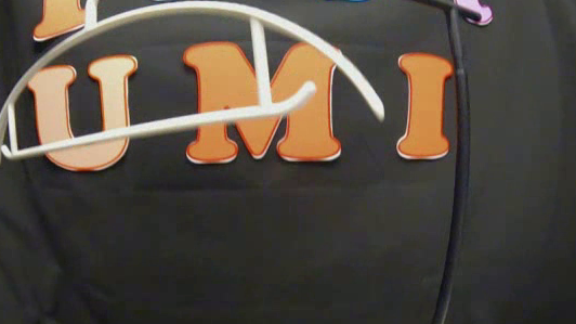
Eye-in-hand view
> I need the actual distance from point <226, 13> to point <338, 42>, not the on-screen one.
Approximately 27.2 inches
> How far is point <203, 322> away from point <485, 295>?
Approximately 37.2 inches
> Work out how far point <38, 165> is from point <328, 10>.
Approximately 36.4 inches
